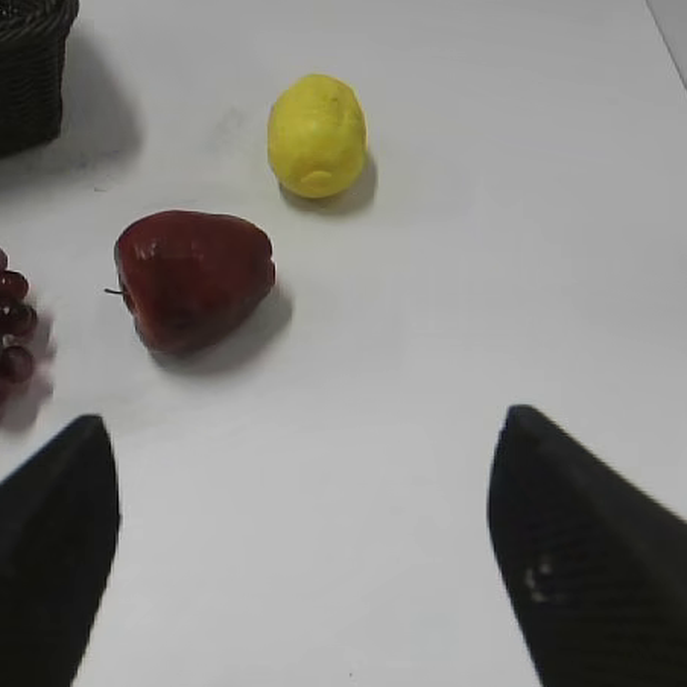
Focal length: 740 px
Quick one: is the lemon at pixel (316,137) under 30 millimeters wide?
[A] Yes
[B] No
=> B
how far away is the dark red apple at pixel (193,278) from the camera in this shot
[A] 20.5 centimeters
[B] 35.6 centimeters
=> B
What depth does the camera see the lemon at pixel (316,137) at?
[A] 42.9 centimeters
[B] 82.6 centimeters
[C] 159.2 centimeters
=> A
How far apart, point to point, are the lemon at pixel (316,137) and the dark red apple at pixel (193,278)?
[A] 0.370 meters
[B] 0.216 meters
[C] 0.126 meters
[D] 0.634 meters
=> C
